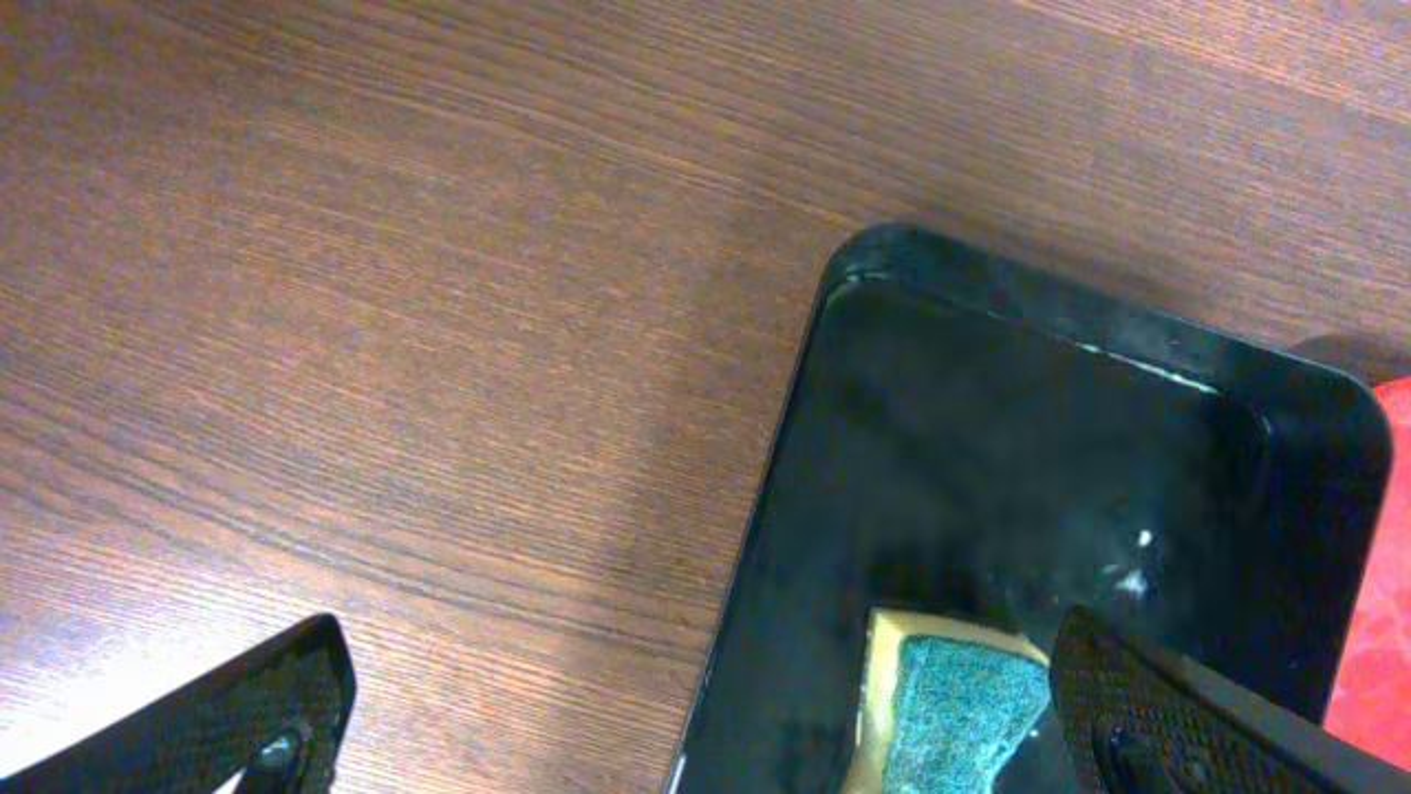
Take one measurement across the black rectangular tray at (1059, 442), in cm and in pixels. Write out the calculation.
Physical size ≈ 18.3 cm
Edge pixels: (757, 497), (1335, 672)
Apparent size = √((1335 − 757)² + (672 − 497)²) = 604 px
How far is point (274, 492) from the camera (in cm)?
24.2
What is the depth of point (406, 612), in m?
0.243
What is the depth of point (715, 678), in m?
0.246
